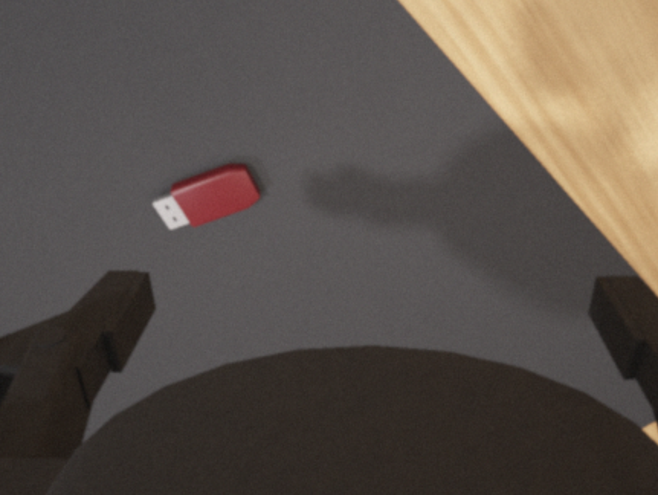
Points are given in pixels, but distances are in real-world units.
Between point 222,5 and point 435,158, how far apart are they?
0.333ft

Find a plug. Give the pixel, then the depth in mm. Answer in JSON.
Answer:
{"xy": [208, 196], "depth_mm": 227}

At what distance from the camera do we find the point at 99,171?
224 mm

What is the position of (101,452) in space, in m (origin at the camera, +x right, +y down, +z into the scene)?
(-0.018, 0.017, 0.050)

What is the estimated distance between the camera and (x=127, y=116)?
211 millimetres

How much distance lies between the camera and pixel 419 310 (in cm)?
29.1

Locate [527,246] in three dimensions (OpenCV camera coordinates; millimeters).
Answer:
(94, -1, 271)

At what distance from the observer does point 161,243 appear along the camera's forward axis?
0.816 ft

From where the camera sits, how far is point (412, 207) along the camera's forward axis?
24.9cm

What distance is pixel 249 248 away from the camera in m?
0.255

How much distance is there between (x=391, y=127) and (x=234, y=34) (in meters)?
0.069

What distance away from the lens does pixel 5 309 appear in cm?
26.3

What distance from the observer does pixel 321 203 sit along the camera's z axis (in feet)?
0.799
